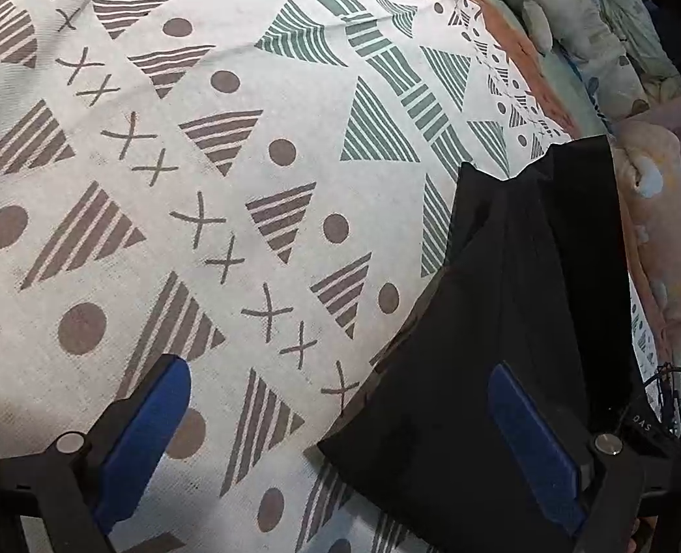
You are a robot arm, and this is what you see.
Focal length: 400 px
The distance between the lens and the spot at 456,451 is 0.169 meters.
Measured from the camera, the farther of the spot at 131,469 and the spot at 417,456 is the spot at 417,456.
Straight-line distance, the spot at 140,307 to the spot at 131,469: 0.059 meters.
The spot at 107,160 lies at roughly 0.125 meters from the camera.
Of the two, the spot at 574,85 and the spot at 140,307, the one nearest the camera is the spot at 140,307.
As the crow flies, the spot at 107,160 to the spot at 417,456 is 0.173 meters.
